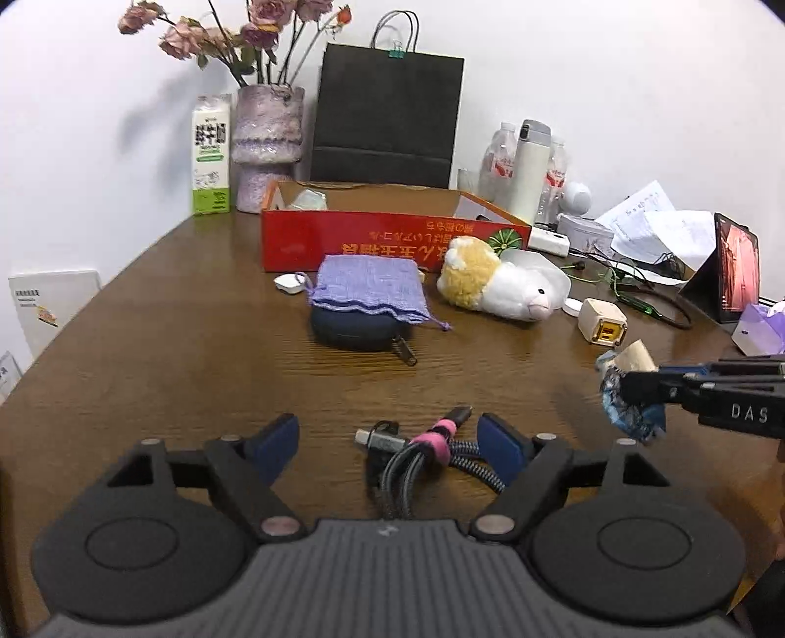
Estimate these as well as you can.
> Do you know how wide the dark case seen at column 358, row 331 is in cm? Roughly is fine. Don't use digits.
three centimetres
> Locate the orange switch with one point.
no orange switch in this image
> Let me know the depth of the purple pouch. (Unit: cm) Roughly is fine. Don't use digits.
thirty centimetres
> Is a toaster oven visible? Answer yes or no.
no
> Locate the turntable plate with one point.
no turntable plate visible
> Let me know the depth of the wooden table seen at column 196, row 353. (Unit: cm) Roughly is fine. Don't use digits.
twenty-six centimetres
